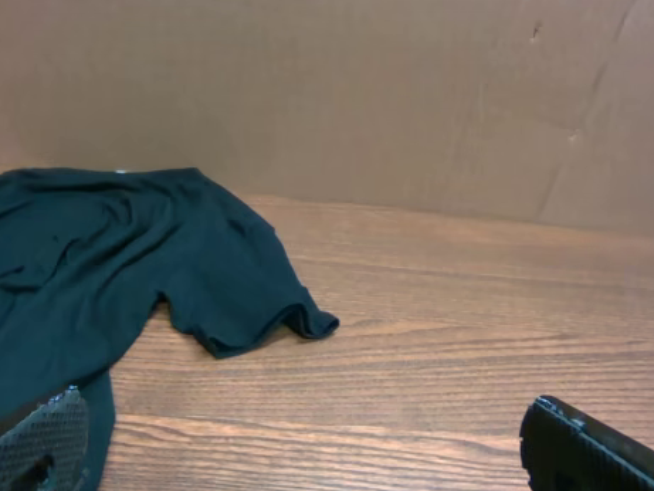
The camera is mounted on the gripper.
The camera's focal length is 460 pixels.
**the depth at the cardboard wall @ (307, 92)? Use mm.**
550mm or so.

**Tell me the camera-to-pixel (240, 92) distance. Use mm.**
Estimated at 545mm.

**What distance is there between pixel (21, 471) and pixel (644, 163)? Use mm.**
Close to 755mm.

